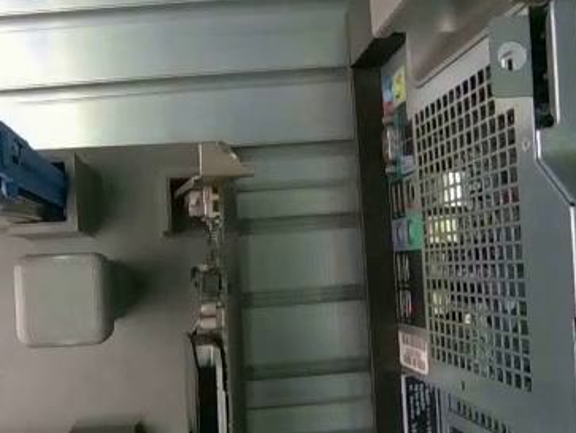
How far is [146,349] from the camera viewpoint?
0.323 metres

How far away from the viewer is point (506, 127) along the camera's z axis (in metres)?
0.220

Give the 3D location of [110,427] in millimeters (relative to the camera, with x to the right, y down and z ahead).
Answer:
(-93, 111, 312)

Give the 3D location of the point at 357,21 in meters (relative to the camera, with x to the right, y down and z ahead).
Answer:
(0.033, -0.096, 0.330)

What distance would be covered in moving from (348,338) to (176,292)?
0.317 feet

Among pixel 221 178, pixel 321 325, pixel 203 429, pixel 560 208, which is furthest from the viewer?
pixel 321 325

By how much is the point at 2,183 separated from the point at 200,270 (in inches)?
4.13

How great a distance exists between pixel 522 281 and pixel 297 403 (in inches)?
6.45

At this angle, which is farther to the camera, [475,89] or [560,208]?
[475,89]

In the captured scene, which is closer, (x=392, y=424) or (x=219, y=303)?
(x=219, y=303)

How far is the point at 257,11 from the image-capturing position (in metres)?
0.352

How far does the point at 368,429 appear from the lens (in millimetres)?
341

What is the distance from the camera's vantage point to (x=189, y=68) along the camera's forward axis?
1.131 ft

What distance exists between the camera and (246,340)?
337mm

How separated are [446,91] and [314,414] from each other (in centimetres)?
18.0

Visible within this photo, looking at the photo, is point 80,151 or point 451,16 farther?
point 80,151

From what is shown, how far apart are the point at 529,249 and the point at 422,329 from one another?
0.343 ft

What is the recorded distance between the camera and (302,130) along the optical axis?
13.77 inches

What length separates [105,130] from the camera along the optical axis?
1.102ft

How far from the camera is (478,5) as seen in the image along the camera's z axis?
0.865 feet

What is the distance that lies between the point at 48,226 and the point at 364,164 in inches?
6.43

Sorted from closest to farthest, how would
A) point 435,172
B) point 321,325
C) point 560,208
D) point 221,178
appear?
point 560,208 → point 221,178 → point 435,172 → point 321,325

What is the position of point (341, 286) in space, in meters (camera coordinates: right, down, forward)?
(0.029, 0.038, 0.345)
